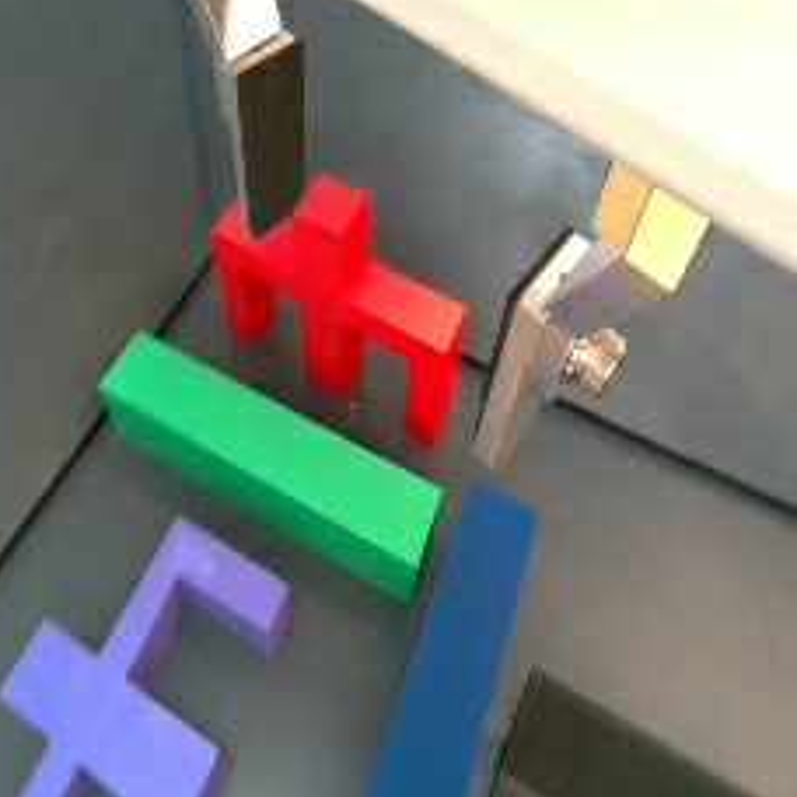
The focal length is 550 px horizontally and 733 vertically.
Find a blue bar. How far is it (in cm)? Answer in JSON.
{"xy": [421, 788], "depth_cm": 22.2}
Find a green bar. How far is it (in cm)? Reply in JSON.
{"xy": [354, 508], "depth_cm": 28.1}
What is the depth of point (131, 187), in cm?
37.5
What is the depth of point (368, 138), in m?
0.38
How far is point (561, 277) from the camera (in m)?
0.12
